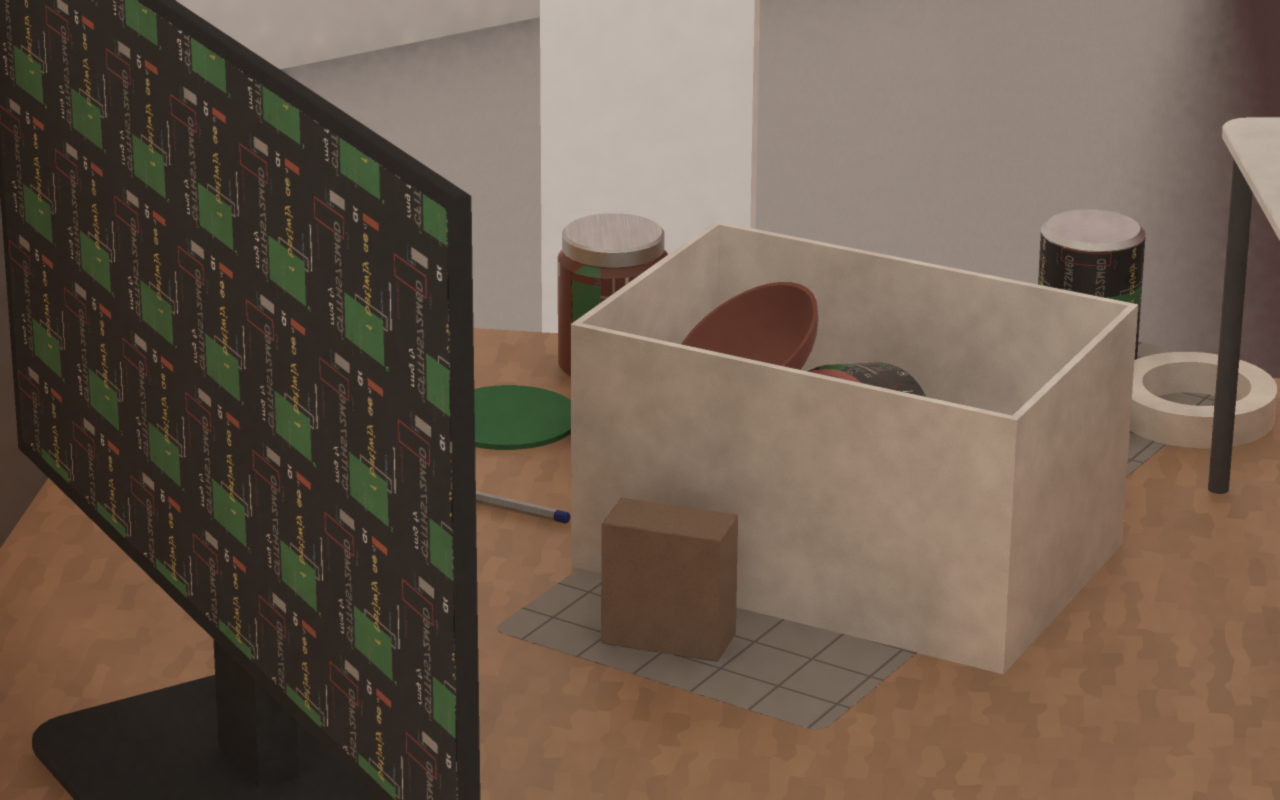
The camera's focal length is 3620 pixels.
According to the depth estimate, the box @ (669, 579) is two hundred twenty centimetres from the camera.
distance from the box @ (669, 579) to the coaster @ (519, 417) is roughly thirty-six centimetres
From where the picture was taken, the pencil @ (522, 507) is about two hundred forty centimetres away.
